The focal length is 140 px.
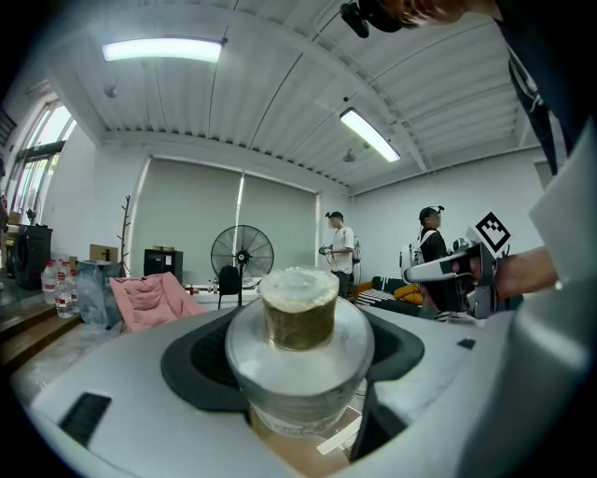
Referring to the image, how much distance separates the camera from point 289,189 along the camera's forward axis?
120.40 inches

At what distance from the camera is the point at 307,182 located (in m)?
3.077

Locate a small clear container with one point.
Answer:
(299,358)

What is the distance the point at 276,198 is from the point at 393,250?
2786 mm

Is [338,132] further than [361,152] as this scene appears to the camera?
No

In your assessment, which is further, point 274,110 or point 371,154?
point 371,154

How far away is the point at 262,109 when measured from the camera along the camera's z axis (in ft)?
4.836

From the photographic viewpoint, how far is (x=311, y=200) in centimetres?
334.9

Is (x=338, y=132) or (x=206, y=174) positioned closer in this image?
(x=338, y=132)

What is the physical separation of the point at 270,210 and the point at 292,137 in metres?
1.415

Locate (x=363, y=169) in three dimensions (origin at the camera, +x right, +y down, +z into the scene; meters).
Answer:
(1.439, -1.554, 2.788)

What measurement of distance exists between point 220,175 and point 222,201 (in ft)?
1.642

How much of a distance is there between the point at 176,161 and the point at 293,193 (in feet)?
7.969

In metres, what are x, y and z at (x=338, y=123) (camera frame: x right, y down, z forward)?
(0.572, -1.674, 1.665)

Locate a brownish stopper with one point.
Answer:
(299,306)

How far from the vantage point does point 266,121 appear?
1696 mm

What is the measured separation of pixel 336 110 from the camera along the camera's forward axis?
4.733ft

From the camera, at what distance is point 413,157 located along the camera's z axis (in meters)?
1.814

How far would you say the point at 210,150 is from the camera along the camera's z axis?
79.04 inches
